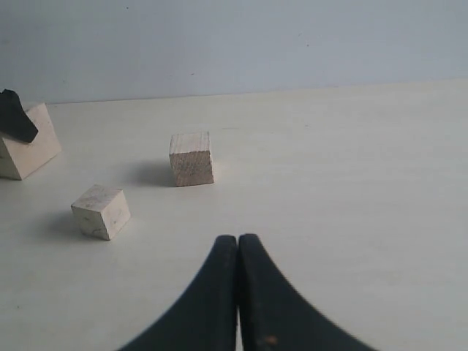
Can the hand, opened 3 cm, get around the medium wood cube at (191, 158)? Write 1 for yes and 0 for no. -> 0
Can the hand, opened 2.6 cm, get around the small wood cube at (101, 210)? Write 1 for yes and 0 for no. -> 0
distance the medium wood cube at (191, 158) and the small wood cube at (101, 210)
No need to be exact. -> 12 cm.
